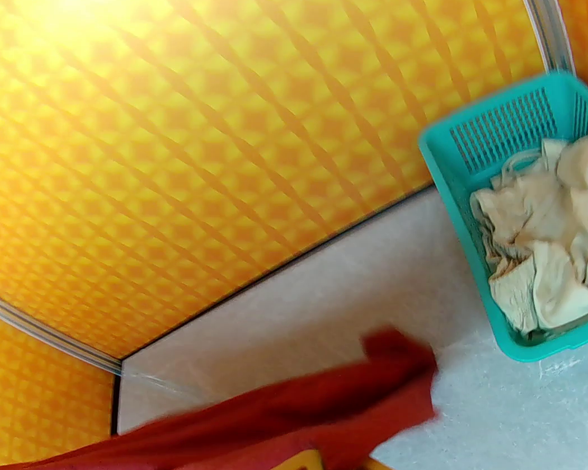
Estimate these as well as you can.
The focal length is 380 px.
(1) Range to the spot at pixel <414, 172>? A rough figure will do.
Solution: Somewhere near 56 centimetres.
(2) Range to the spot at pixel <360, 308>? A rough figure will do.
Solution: Somewhere near 53 centimetres.
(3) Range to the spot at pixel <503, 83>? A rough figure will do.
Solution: Somewhere near 44 centimetres.
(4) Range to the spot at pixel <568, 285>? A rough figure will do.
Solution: Somewhere near 27 centimetres.
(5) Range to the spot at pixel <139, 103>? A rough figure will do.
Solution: Somewhere near 44 centimetres.
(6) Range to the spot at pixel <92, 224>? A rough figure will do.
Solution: Somewhere near 57 centimetres.
